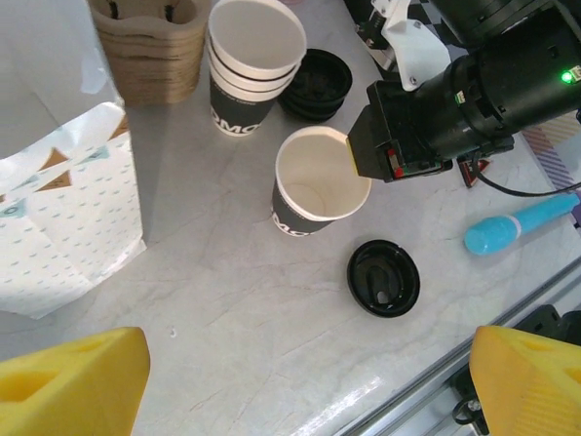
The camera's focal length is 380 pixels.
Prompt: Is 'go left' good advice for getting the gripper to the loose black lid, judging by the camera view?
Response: no

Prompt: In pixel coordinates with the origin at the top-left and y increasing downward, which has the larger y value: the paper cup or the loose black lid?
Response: the loose black lid

